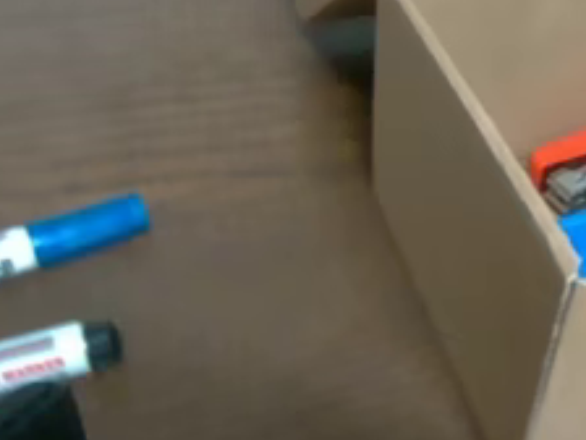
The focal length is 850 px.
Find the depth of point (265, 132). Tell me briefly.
Estimated at 36.2 cm.

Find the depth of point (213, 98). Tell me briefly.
Estimated at 37.9 cm.

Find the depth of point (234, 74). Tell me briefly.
Estimated at 39.1 cm.

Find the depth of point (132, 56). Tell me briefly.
Estimated at 40.2 cm.

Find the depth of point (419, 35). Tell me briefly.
Estimated at 23.3 cm.

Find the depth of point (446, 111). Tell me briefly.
Estimated at 22.4 cm.

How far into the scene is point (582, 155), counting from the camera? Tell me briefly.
31.4 cm, roughly.

